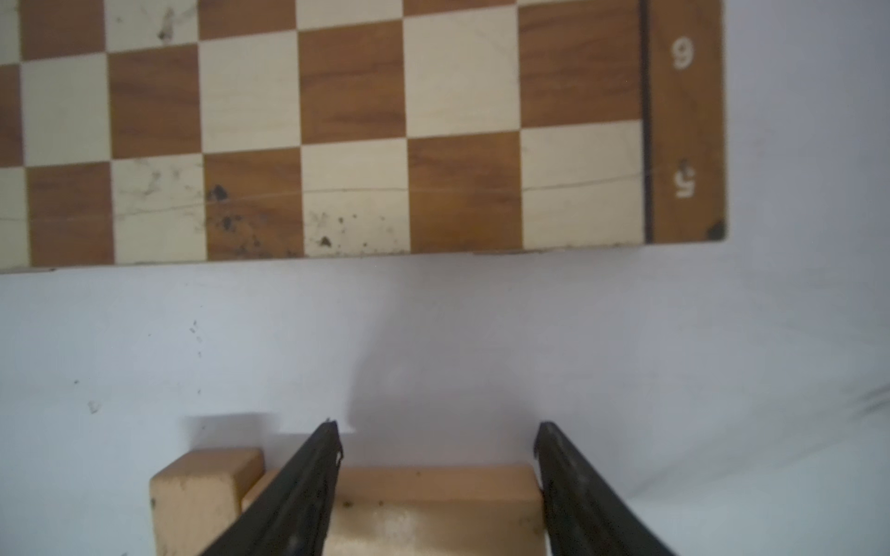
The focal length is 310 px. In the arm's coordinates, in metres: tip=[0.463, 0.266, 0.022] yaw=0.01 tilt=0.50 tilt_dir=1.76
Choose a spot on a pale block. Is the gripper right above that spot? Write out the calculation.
Pale block: pixel (434, 501)
Spot straight below the gripper: (438, 431)
Offset right in the image ≈ 0.000 m
Offset up in the image ≈ -0.013 m
Image right, in the arm's axes = (cos(yaw), sin(yaw)) = (cos(0.01), sin(0.01)) = (1.000, 0.010)
Image up, in the arm's axes = (-sin(yaw), cos(yaw)) = (-0.010, 1.000)
Move = offset right · image right + offset up · image up = 0.000 · (1.000, 0.010) + (-0.013) · (-0.010, 1.000) = (0.000, -0.013) m
Goal = tip + move = (0.463, 0.266) + (0.000, -0.013) = (0.463, 0.253) m
Length of the move = √(0.000² + (-0.013)²) = 0.013 m
Lined up (within 0.02 m)? 0.013 < 0.02, so yes
